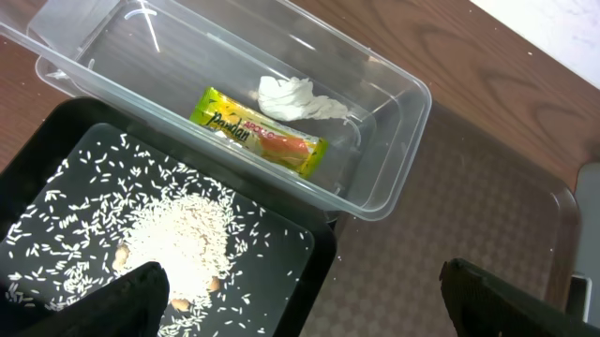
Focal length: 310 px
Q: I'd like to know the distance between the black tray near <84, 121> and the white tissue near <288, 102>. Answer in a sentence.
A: The distance is about 190 millimeters.
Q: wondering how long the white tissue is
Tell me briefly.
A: close to 85 millimeters
